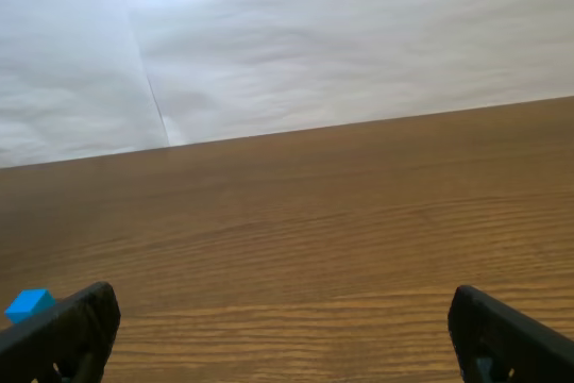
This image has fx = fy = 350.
Determine if the small blue block is positioned left of the end effector.
Answer: yes
Does the TCP fall short of the small blue block after 2.5 inches along its heading?
Answer: yes
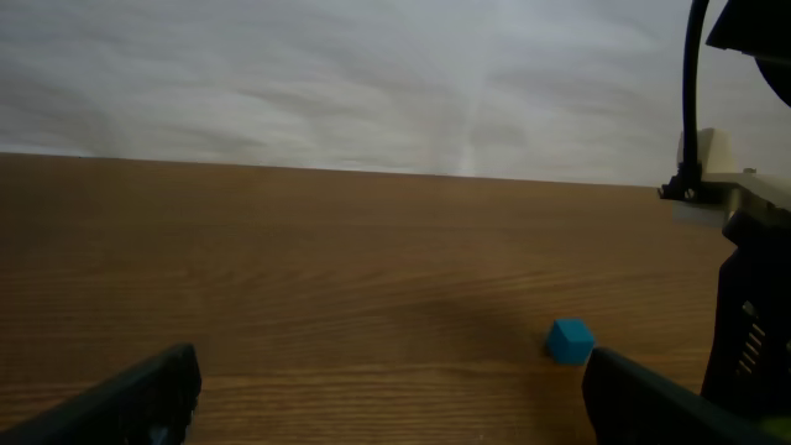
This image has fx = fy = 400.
Determine if the blue cube is positioned left of the end effector.
Answer: no
Does the TCP fall short of the blue cube after 20 inches along its heading?
Answer: no
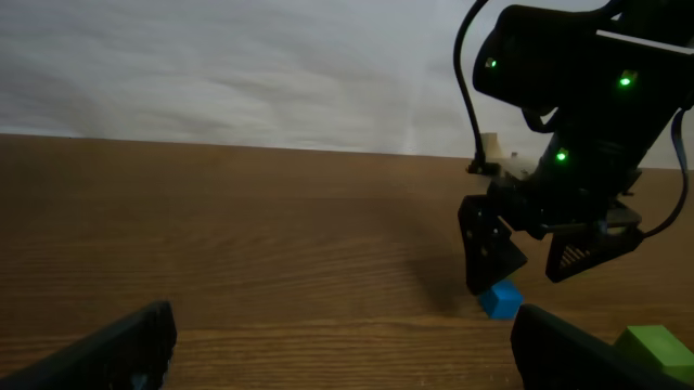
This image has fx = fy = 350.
Determine if the blue cube is positioned left of the end effector.
Answer: no
Does the TCP fall short of the blue cube after 5.6 inches along its heading?
Answer: yes
